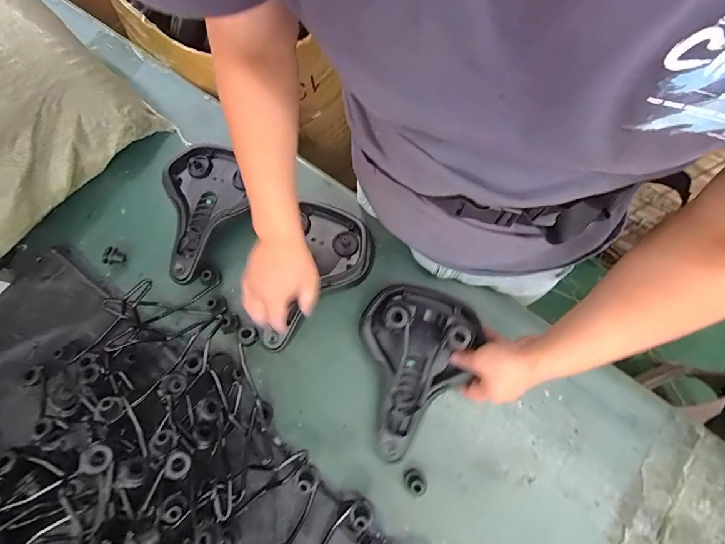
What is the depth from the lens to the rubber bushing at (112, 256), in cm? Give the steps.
Edges: (101, 256), (126, 256)
Real size parallel to the image plane: about 4.6 cm
Size in pixels = 126 - 101 = 25 px
Focal length: about 380 px
Distance from the camera = focal length * real size / size in pixels = 380 * 4.6 / 25 = 69.9 cm
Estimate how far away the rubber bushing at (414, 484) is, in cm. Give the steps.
Edges: (415, 467), (415, 496)
Real size parallel to the image plane: about 4.1 cm
Size in pixels = 496 - 467 = 29 px
Distance from the camera = focal length * real size / size in pixels = 380 * 4.1 / 29 = 53.7 cm
